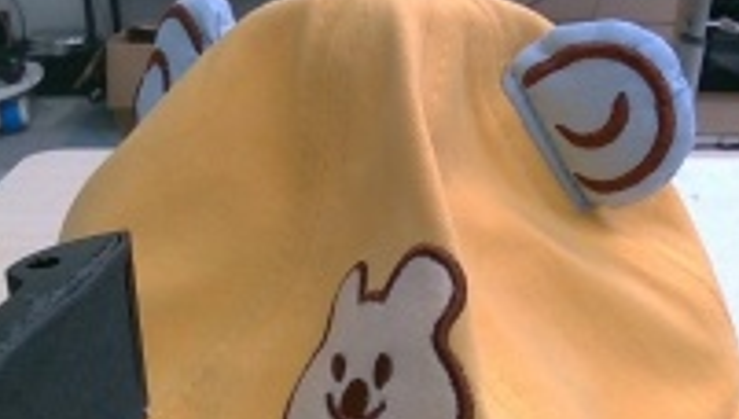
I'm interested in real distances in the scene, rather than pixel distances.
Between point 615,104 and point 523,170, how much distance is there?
1.01 inches

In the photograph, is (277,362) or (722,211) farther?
(722,211)

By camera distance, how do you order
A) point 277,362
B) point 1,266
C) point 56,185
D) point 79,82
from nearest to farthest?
point 277,362 → point 1,266 → point 56,185 → point 79,82

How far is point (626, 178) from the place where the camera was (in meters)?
0.186

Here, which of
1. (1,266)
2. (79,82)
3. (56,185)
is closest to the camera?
(1,266)

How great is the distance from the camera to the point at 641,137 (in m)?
0.182

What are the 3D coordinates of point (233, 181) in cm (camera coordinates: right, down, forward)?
(-2.9, -0.6, 17.3)

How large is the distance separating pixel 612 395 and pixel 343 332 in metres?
0.063

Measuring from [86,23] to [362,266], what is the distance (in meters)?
3.267

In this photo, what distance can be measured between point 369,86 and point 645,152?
68mm

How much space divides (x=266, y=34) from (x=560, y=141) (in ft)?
0.235

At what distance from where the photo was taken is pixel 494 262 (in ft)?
0.564

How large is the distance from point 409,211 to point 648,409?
0.241ft

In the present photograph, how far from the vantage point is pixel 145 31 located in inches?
111.40

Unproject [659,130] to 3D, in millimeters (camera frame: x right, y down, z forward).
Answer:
(67, -18, 181)

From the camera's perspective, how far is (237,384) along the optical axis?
0.543ft

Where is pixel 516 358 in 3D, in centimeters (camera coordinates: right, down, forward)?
(3.0, 3.0, 16.0)

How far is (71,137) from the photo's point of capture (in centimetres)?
264.9

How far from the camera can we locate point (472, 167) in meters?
0.179

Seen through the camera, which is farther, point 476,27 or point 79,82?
point 79,82

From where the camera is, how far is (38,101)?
3.030 metres

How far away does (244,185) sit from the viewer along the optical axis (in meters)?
0.172
